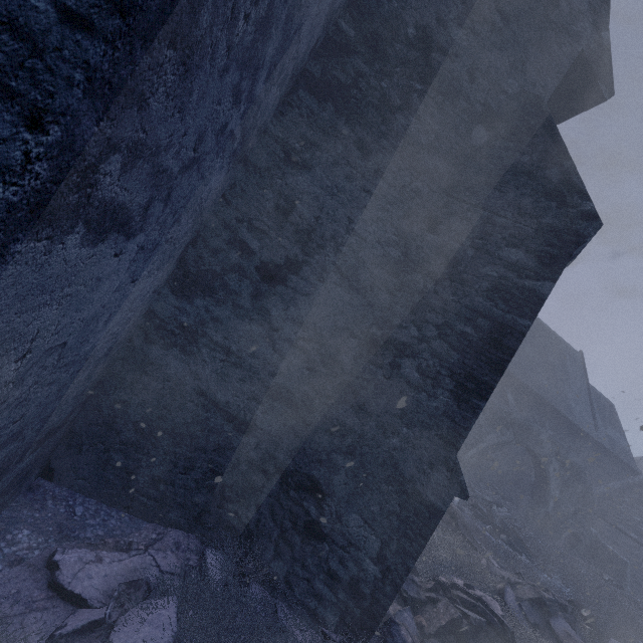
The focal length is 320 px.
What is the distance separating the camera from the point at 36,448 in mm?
2438

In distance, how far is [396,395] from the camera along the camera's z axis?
10.9 ft

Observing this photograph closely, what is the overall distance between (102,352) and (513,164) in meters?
4.37

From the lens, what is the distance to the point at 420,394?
3246 mm

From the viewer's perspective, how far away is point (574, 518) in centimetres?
1717

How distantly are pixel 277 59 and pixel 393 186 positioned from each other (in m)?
1.73

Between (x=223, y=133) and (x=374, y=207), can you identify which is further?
(x=374, y=207)

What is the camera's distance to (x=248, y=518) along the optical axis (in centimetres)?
349

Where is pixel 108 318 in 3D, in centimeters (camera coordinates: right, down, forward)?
(-144, -2, 216)

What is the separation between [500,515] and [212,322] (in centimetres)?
1601

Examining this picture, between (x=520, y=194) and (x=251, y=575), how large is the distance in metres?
4.81

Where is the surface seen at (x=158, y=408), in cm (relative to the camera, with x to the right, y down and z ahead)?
(-165, 88, 325)

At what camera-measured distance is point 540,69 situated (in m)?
3.75

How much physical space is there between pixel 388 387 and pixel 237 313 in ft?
5.70

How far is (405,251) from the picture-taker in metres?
3.64

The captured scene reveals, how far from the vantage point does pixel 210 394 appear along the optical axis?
3.35m

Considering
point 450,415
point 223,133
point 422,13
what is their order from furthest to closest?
point 422,13
point 450,415
point 223,133

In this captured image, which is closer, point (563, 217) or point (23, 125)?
point (23, 125)

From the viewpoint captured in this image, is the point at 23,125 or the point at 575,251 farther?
the point at 575,251

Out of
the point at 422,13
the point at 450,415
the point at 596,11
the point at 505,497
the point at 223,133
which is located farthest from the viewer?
the point at 505,497

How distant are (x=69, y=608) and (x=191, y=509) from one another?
1231 mm

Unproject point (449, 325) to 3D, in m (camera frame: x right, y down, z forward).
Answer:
(1.32, 0.04, 3.32)

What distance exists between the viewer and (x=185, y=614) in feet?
8.09
